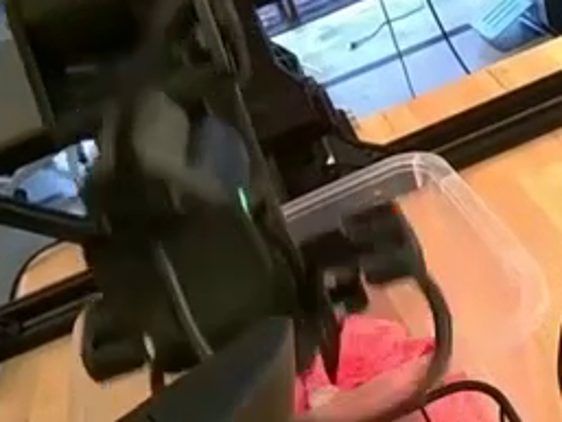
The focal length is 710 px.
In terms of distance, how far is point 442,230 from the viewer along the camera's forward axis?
0.485m

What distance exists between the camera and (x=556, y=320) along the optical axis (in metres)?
0.498

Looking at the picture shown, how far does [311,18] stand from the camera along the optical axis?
143.77 inches

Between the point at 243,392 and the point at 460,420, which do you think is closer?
the point at 243,392

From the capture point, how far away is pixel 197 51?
0.286m

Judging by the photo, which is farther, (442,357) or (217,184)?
(442,357)

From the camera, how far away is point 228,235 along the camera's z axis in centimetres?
25.5

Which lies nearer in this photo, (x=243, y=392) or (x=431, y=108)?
(x=243, y=392)

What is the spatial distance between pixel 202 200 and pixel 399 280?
0.150 meters

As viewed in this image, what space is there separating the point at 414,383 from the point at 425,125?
0.495 metres

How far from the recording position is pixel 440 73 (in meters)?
2.729

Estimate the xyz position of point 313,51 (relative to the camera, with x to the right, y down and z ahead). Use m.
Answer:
(0.167, -0.755, 3.382)

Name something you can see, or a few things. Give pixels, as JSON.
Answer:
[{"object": "pink towel", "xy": [353, 366]}, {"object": "clear tub", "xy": [484, 245]}]

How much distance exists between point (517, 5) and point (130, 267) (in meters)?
2.975

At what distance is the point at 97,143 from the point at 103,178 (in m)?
0.036

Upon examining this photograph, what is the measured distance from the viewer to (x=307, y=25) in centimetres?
366.1

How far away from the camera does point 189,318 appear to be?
26.5cm

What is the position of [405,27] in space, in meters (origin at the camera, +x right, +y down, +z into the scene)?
(0.578, -0.842, 3.220)
